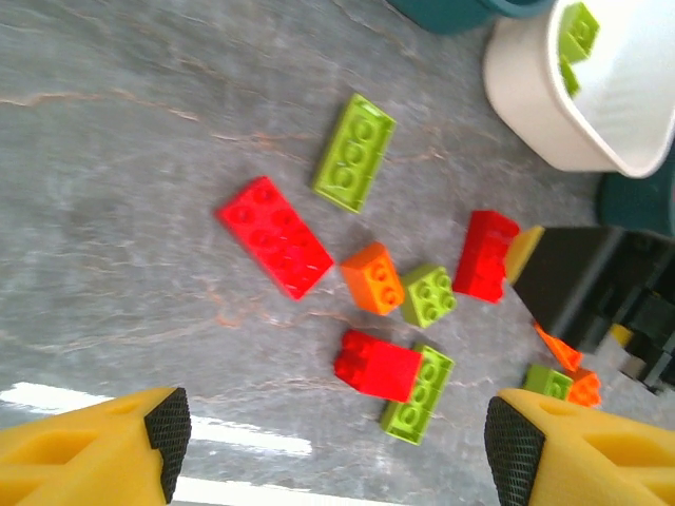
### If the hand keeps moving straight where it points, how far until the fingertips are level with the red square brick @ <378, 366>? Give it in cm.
12.0cm

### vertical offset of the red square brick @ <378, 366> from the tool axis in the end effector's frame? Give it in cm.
Down 9.2cm

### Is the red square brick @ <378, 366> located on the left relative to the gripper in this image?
Nope

